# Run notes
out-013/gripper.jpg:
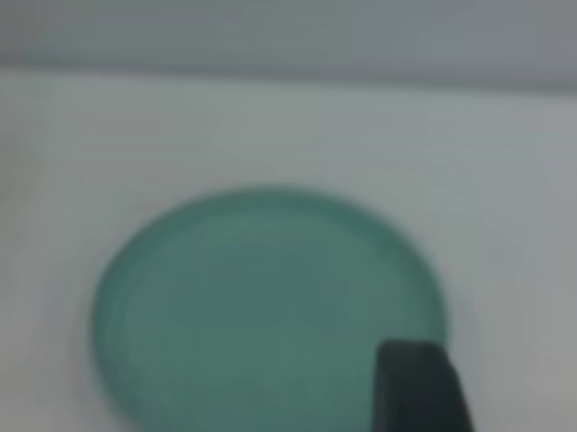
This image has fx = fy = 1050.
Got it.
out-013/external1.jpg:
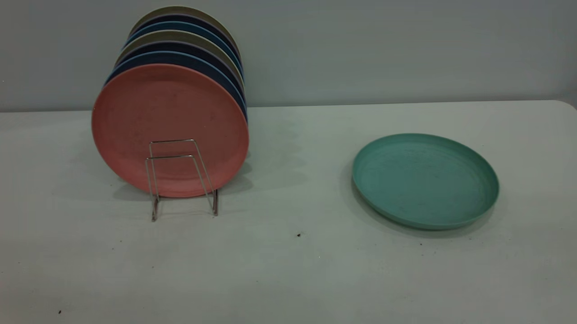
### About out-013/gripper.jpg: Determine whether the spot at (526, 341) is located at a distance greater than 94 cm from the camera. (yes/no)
no

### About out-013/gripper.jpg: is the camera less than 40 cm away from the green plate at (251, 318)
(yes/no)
no

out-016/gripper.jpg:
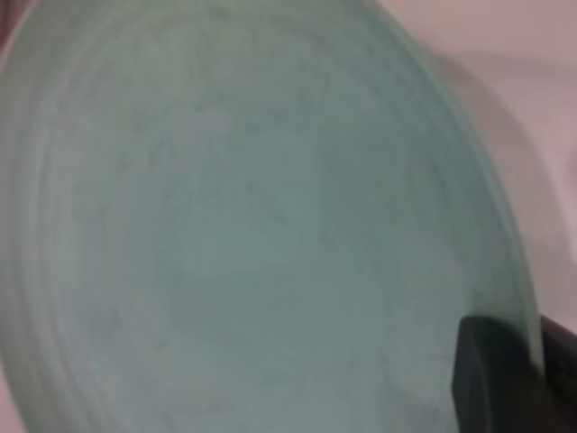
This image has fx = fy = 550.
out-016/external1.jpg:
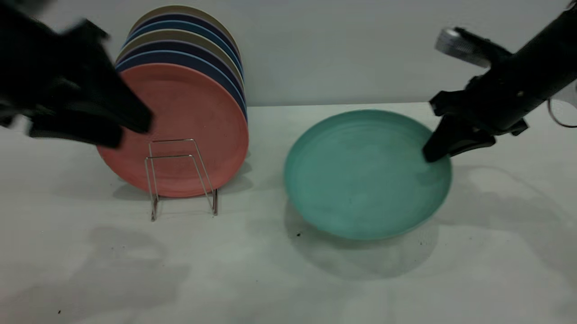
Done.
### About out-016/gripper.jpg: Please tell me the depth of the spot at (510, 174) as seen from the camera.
19.6 cm

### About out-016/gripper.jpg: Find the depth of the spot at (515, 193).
19.5 cm

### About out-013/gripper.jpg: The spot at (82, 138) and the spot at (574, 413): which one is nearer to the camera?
the spot at (574, 413)

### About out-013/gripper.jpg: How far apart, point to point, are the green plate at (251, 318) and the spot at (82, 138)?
20.2 cm

